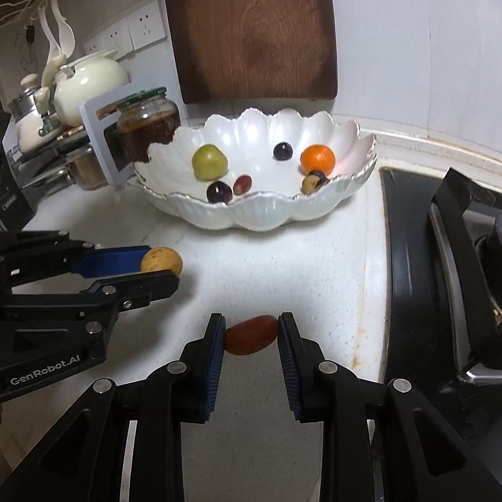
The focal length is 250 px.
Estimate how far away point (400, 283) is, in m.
0.180
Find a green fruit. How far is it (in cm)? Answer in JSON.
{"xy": [209, 162], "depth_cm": 30.6}
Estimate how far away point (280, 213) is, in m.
0.193
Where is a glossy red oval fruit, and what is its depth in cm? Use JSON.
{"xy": [248, 337], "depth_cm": 11.6}
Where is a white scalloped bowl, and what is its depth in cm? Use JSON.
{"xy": [248, 138], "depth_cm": 37.7}
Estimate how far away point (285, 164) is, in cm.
33.9
